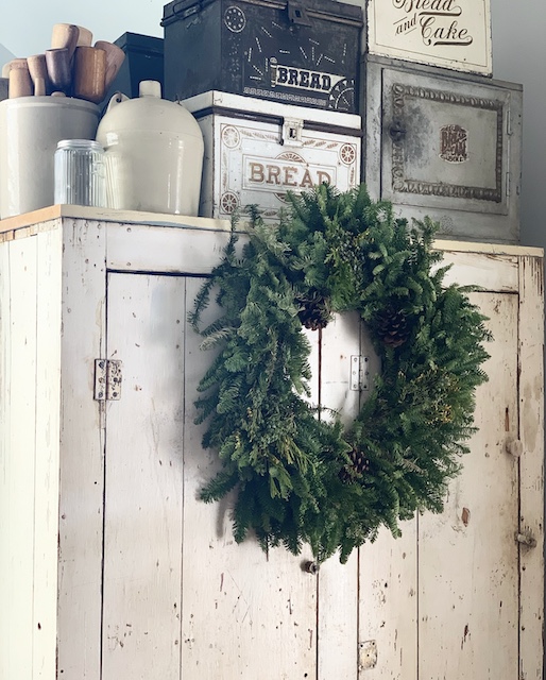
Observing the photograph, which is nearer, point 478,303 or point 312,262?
point 312,262

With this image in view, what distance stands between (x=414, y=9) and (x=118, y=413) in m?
1.09

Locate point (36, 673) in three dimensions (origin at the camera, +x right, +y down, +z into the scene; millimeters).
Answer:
(-392, 552, 1481)

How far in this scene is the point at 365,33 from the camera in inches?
72.8

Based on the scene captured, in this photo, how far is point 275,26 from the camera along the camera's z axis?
1.72 m

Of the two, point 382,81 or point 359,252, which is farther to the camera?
point 382,81

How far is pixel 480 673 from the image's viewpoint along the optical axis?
1.87 metres

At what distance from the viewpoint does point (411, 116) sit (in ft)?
6.25

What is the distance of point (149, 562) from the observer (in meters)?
1.50

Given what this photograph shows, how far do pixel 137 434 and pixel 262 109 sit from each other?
662 millimetres

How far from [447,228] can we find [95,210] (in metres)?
0.85

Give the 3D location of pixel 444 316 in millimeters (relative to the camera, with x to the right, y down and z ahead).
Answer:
(310, -43, 1617)

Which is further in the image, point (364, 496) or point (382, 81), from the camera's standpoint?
point (382, 81)

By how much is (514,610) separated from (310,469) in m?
0.70

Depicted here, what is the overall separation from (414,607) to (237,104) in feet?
3.41

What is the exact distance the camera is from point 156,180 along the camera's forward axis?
1.55 metres

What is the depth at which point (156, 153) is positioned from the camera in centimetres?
156

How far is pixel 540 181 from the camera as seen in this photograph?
2.27 metres

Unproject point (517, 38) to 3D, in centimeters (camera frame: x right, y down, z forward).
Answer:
(64, -78, 232)

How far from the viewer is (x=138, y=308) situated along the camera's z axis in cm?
148

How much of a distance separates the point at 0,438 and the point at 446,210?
3.42 feet
